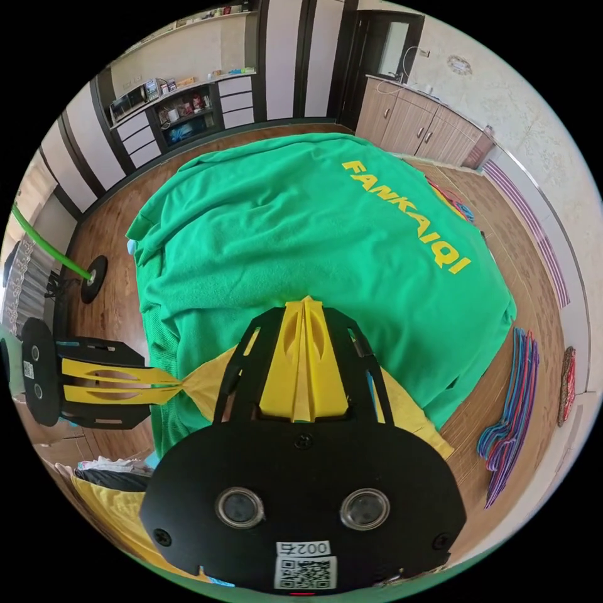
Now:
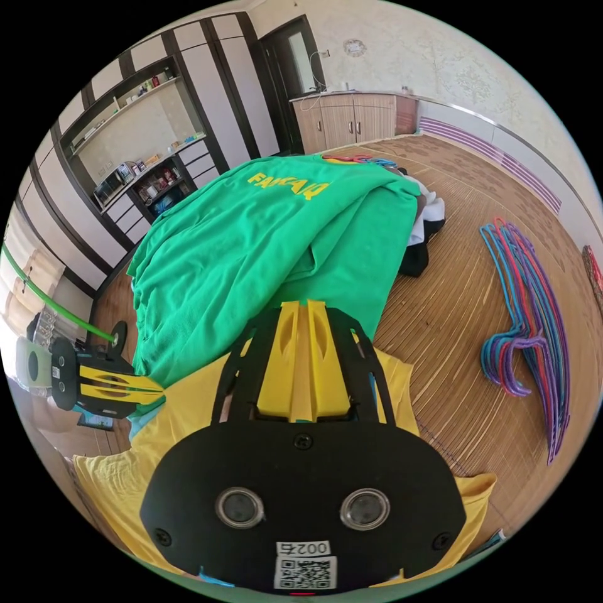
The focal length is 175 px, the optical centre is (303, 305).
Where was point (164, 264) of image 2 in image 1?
[215, 272]
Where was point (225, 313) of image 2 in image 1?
hidden
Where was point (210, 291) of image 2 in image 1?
hidden
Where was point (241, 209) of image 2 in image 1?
[363, 232]
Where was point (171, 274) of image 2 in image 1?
[231, 300]
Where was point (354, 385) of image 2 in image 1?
on the gripper
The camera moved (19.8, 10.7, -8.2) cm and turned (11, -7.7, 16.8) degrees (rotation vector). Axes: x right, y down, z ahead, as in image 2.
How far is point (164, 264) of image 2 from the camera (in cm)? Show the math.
In image 1: (215, 272)
Lens distortion: too large to triangulate
Estimated depth ≈ 27.8 cm
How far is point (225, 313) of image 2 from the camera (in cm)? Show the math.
In image 1: hidden, so can't triangulate
Estimated depth ≈ 19.0 cm
